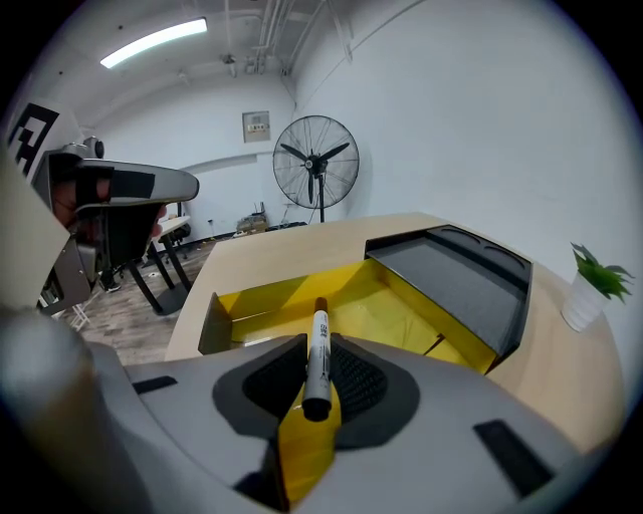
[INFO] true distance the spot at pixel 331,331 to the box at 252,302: 10.1 cm
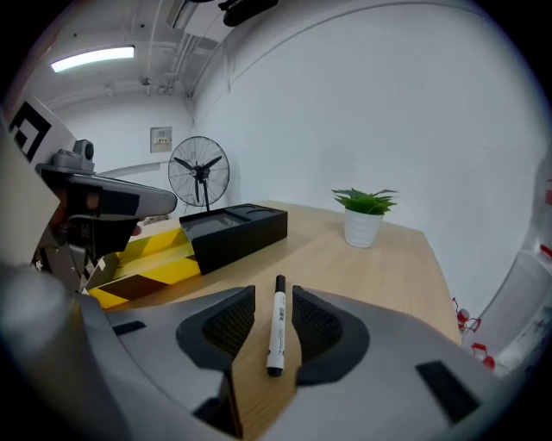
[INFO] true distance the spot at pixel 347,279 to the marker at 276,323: 14.8 cm
